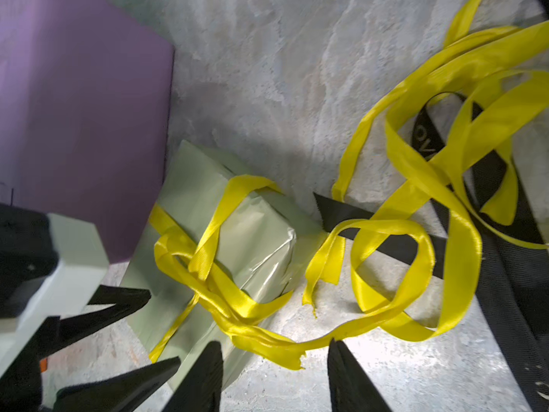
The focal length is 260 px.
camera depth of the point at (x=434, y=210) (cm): 19.0
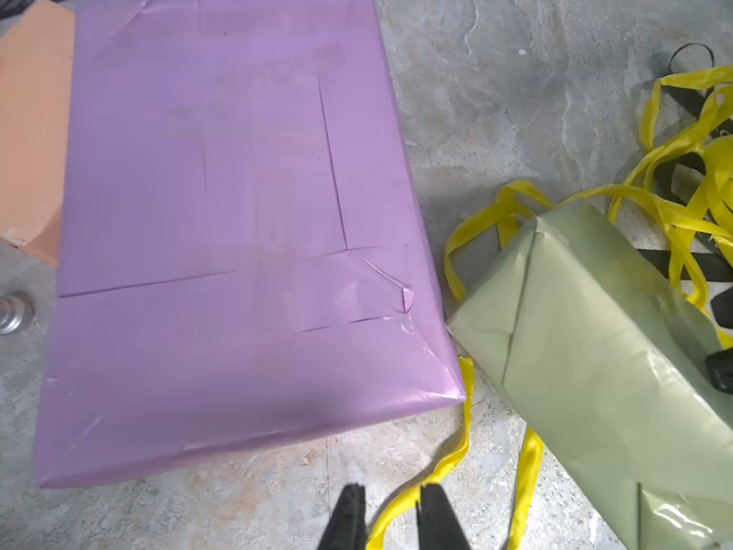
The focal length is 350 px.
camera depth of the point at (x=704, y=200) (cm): 30.3
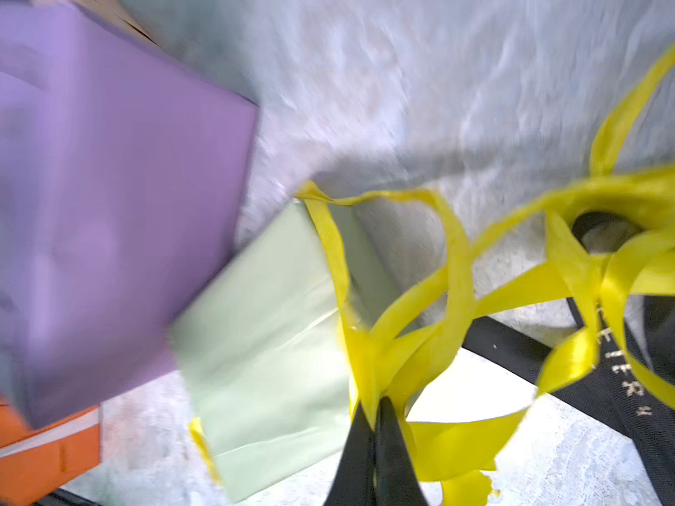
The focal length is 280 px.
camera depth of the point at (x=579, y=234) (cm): 15.5
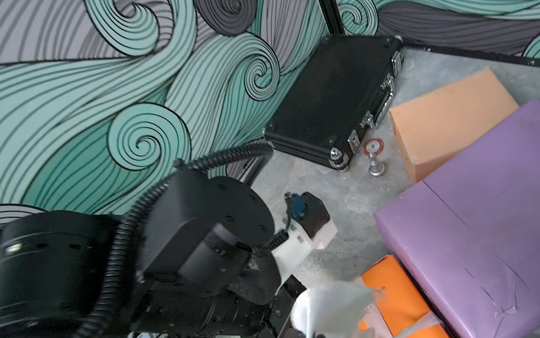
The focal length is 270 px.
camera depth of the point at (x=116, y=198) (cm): 57.9
